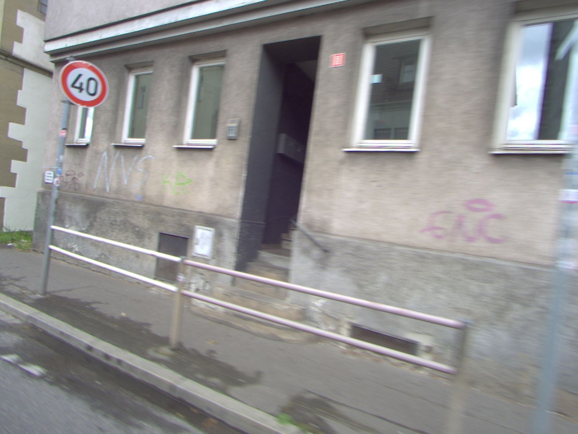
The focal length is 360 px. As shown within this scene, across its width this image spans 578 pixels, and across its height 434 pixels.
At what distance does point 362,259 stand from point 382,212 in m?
0.58

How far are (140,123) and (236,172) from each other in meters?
5.46

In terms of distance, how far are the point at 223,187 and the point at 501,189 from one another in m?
3.53

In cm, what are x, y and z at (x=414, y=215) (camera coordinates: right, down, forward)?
(137, -2, 395)

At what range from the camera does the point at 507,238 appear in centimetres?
352

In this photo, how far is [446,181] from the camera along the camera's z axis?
3.82 meters

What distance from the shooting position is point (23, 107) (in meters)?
9.71

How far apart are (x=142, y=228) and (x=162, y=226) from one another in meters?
0.49

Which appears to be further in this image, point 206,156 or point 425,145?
point 206,156

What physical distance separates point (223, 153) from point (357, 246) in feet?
8.03

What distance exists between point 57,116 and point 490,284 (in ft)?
28.1

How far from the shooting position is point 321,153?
454 centimetres

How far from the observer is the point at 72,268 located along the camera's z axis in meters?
6.78

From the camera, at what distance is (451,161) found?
380 centimetres

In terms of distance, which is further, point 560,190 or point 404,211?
point 404,211

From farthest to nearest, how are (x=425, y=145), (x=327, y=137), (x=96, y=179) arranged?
1. (x=96, y=179)
2. (x=327, y=137)
3. (x=425, y=145)

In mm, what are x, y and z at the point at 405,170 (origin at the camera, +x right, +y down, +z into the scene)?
(1287, -491, 4017)

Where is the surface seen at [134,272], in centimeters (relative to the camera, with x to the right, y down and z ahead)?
(-267, 92, 606)

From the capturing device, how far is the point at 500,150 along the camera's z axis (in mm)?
3765

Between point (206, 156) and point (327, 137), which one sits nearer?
point (327, 137)

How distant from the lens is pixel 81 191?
706cm

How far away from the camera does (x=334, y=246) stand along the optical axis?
4334 millimetres

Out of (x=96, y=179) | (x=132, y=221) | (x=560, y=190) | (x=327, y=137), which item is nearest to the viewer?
(x=560, y=190)
